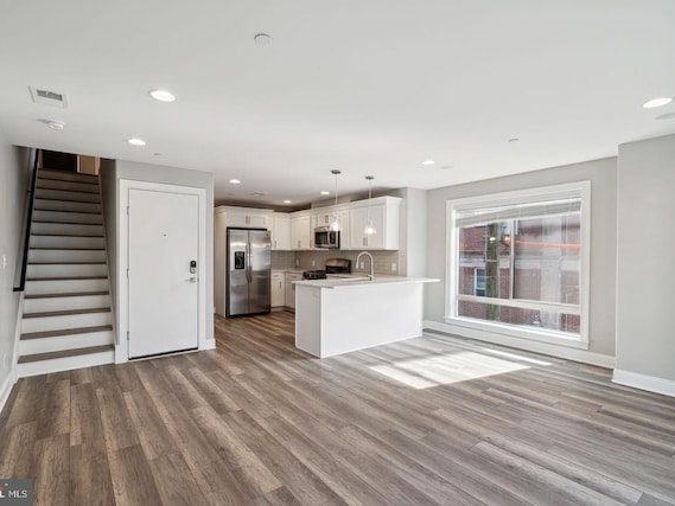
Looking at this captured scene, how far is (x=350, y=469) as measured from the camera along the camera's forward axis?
2303 millimetres

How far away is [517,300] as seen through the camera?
5.38 metres

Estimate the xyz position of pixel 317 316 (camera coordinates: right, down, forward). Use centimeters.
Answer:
(-27, 86, 478)

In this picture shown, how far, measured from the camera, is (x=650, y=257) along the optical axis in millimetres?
3695

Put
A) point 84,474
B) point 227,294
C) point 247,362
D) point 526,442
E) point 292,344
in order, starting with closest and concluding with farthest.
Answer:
1. point 84,474
2. point 526,442
3. point 247,362
4. point 292,344
5. point 227,294

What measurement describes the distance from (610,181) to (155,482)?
5.44 m

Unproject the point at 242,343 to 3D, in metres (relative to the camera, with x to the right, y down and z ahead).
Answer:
(-1.44, 1.37, 5.37)

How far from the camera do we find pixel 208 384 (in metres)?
3.71

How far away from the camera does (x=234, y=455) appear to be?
244 centimetres

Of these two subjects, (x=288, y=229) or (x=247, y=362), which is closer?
(x=247, y=362)

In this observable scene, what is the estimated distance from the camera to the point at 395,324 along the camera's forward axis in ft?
18.3

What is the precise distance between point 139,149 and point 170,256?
1.44 meters

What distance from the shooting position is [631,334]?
12.5 feet

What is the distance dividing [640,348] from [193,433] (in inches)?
173

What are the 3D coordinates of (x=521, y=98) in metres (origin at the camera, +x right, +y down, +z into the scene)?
(1.38, -1.16, 2.71)

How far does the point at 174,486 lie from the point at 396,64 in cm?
289

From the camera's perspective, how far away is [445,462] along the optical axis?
240 cm

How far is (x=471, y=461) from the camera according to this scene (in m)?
2.42

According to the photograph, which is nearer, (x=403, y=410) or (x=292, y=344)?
(x=403, y=410)

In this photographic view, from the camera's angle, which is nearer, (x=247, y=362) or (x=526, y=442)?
(x=526, y=442)

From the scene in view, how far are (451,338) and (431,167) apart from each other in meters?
2.77

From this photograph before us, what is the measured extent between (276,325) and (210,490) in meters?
4.59

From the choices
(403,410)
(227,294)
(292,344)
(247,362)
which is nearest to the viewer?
(403,410)
